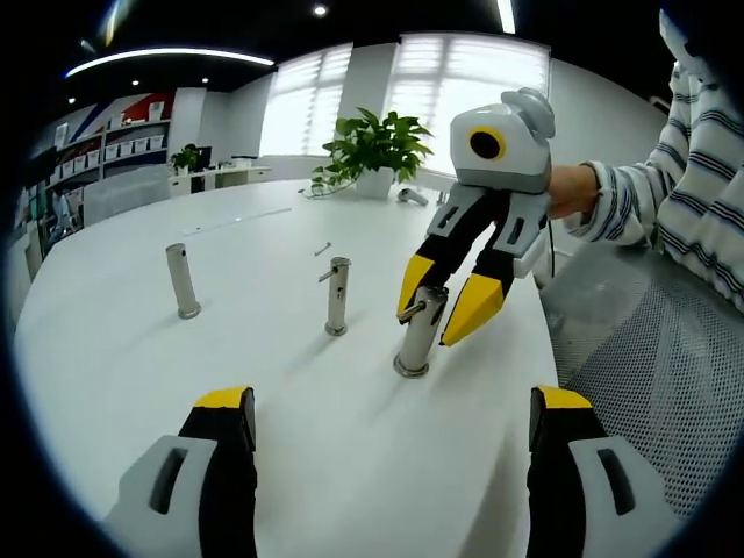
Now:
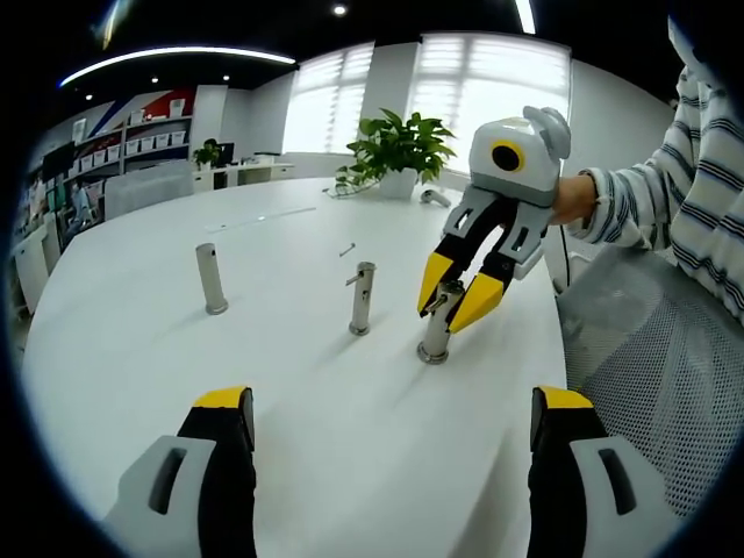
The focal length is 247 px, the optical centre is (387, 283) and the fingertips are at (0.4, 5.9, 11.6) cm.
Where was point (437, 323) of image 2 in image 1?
[416, 334]
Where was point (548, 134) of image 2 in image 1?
[528, 115]
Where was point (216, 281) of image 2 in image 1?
[187, 283]
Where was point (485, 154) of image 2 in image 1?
[462, 142]
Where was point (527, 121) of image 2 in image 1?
[505, 105]
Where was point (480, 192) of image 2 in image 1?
[467, 189]
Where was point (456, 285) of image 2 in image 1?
[438, 292]
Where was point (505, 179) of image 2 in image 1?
[488, 169]
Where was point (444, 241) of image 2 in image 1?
[427, 242]
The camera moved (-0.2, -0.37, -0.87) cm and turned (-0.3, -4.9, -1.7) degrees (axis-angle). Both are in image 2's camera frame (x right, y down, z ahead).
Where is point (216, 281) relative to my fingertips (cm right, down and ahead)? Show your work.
Match in image 1: (187, 283)
Lens distortion: too large to triangulate
Depth by eye: about 18.4 cm
Right of the camera: about -15.5 cm
Down from the camera: about -0.2 cm
From the fingertips = (right, down, depth) - fingertips = (-15.5, -0.2, 18.4) - (0.4, 5.9, 11.6) = (-15.9, -6.1, 6.8) cm
Between the fingers? no
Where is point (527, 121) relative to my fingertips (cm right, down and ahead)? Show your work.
Match in image 1: (505, 105)
Lens distortion: too large to triangulate
Depth by eye: about 13.8 cm
Right of the camera: about 10.9 cm
Down from the camera: about -12.7 cm
From the fingertips = (right, down, depth) - fingertips = (10.9, -12.7, 13.8) - (0.4, 5.9, 11.6) = (10.5, -18.6, 2.2) cm
Between the fingers? no
